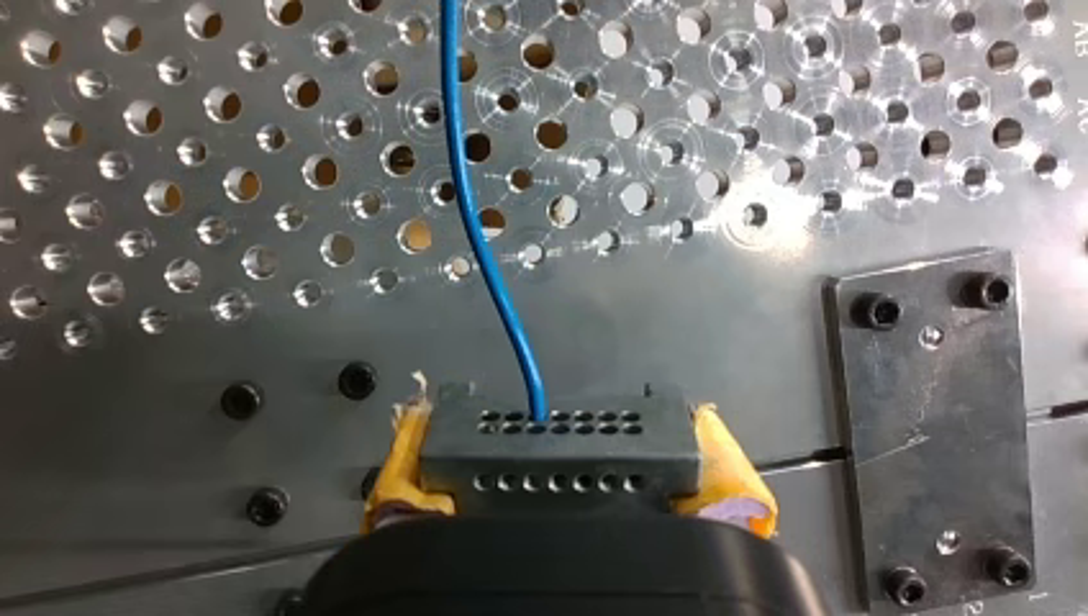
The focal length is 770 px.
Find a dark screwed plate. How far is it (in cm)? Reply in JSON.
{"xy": [930, 435], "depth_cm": 21.4}
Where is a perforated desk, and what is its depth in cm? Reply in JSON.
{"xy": [155, 193], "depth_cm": 19.6}
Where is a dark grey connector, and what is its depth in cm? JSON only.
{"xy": [558, 445], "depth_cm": 11.2}
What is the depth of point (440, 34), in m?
0.186
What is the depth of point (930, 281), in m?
0.207
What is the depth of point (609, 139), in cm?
20.1
